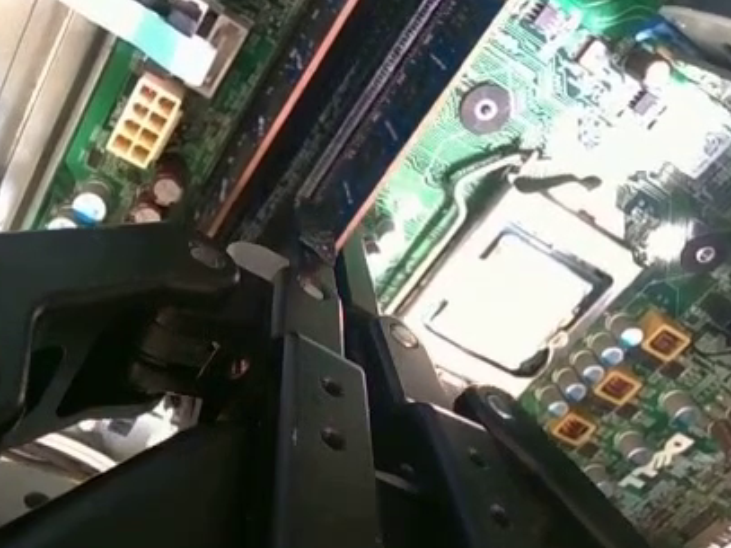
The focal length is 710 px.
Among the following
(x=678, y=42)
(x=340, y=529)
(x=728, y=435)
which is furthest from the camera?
(x=728, y=435)

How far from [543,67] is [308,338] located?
98 millimetres

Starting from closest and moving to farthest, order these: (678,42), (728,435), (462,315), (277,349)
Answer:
(277,349), (678,42), (462,315), (728,435)

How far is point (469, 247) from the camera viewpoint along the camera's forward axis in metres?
0.185

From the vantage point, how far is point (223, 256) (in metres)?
0.116

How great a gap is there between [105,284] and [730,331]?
18.5cm

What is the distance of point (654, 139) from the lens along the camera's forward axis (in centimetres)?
18.0

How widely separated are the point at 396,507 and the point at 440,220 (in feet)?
0.352

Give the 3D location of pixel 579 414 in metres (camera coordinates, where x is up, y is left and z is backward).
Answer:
(-0.041, -0.062, -0.216)

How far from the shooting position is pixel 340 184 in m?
0.162

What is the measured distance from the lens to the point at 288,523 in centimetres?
6.6

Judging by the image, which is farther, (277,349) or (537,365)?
(537,365)

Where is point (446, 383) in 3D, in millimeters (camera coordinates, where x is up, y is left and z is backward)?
(-31, -22, -204)

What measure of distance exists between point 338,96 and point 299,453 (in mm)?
101

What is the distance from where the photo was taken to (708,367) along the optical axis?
21.9 centimetres

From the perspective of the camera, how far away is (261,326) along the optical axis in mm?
110

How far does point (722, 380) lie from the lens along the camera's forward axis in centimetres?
22.2

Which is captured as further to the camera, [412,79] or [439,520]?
[412,79]

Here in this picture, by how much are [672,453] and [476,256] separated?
106 mm

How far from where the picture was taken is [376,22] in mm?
152

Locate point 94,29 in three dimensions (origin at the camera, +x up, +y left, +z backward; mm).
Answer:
(58, 64, -162)

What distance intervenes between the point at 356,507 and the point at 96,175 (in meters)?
0.122

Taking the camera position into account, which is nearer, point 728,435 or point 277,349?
point 277,349
